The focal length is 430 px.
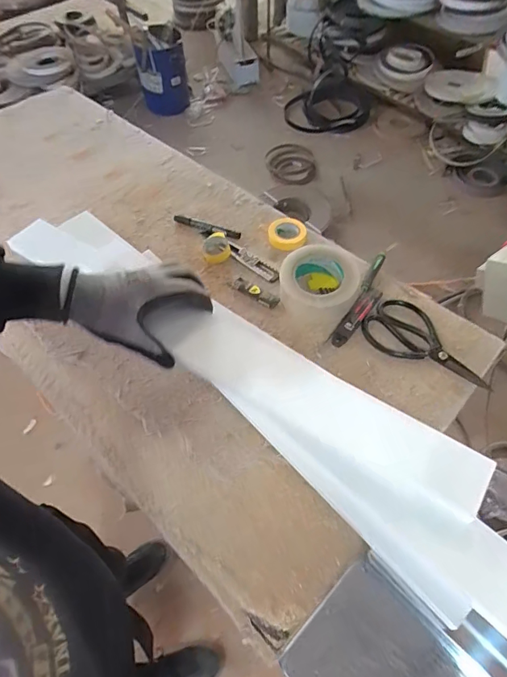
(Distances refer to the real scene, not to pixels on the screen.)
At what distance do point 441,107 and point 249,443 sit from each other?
2.467 m

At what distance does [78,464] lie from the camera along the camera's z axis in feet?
5.018

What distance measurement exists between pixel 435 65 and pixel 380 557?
2646 mm

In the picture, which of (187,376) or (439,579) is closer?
(439,579)

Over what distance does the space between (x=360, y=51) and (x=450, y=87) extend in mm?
540

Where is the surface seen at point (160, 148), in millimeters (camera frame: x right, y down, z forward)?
(-202, -411, 928)

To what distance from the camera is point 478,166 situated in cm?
211.3

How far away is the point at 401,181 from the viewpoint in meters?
2.181

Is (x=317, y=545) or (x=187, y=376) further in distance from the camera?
(x=187, y=376)

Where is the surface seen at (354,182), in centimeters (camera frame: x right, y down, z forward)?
(53.1, -81.6, 223.7)

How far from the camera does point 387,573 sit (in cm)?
44.4

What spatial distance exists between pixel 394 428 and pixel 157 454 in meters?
0.294

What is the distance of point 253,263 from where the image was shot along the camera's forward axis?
72.5 cm

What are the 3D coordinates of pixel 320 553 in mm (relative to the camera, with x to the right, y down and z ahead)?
(75, 239, 476)

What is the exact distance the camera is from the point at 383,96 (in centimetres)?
237.0

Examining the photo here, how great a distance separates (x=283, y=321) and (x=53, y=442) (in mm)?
1250

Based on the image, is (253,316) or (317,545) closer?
(317,545)

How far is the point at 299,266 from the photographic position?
2.214ft

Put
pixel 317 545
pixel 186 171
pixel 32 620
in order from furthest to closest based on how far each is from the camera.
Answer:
pixel 186 171
pixel 317 545
pixel 32 620

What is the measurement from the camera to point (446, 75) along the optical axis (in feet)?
7.406

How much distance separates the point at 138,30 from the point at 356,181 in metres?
1.360

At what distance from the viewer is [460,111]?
225.1 centimetres

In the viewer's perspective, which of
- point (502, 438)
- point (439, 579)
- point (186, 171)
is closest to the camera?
point (439, 579)
